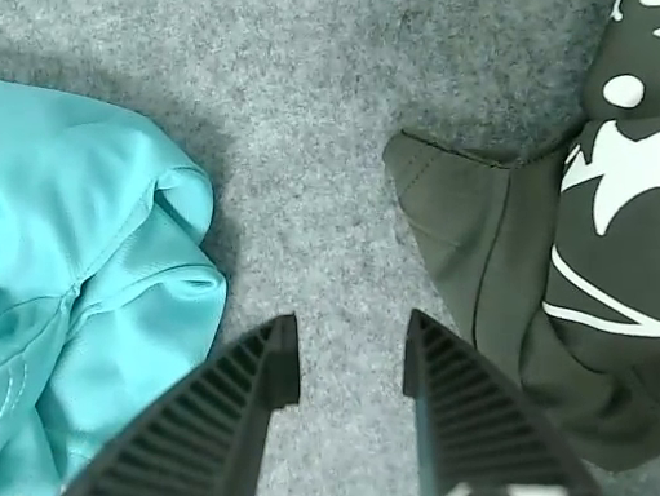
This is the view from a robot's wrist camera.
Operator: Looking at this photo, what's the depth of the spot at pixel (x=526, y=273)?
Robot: I'd estimate 0.198 m.
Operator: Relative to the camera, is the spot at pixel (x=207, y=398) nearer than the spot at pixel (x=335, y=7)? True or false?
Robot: true
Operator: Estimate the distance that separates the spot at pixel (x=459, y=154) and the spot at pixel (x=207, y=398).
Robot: Roughly 0.156 m in a straight line.
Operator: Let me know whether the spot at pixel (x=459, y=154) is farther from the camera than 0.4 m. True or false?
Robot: false
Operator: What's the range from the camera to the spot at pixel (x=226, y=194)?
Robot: I'd estimate 0.238 m.
